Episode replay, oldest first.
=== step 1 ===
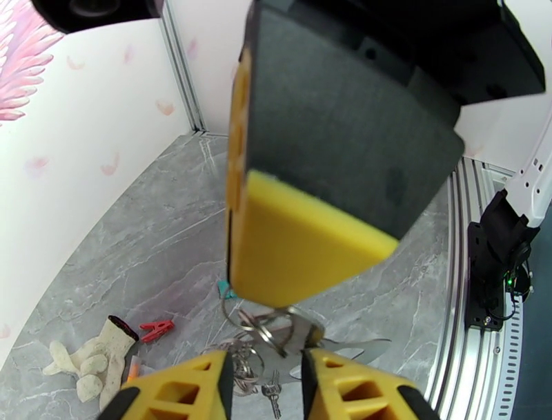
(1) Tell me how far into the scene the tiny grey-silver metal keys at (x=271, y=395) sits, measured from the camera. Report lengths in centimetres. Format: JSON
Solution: {"result_cm": 30.2}
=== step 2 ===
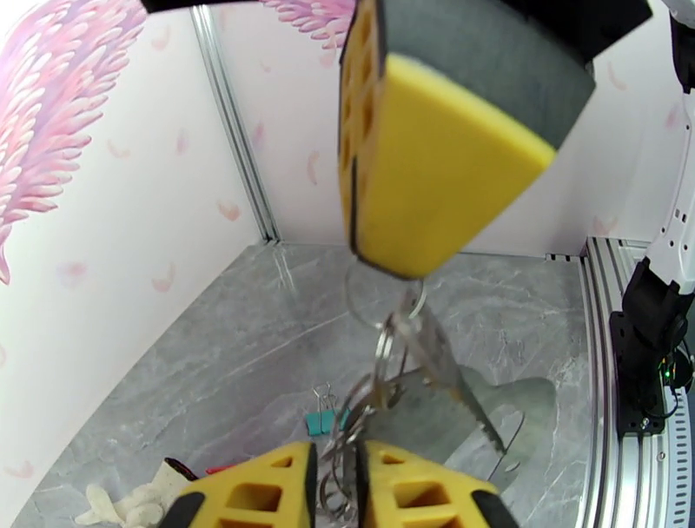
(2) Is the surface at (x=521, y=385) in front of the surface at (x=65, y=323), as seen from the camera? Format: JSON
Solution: {"result": true}
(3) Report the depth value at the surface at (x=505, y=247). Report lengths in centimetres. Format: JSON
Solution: {"result_cm": 65.9}
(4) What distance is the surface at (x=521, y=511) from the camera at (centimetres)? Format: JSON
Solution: {"result_cm": 25.2}
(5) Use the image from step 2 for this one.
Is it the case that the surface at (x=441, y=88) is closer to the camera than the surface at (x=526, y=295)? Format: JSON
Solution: {"result": true}
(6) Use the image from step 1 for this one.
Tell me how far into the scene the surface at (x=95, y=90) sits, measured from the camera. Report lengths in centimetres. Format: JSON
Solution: {"result_cm": 51.6}
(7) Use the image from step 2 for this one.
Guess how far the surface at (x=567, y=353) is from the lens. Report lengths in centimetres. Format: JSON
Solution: {"result_cm": 38.7}
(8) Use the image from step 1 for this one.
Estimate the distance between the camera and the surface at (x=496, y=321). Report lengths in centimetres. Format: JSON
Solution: {"result_cm": 29.0}
